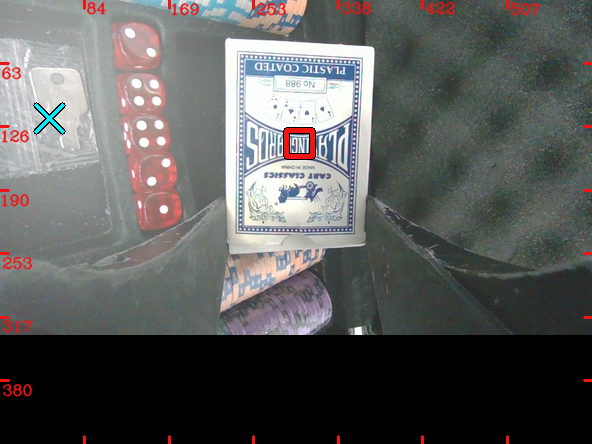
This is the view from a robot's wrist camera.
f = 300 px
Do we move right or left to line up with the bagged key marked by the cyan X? left
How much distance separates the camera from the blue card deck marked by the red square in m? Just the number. 0.133
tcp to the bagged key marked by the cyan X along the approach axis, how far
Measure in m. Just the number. 0.012
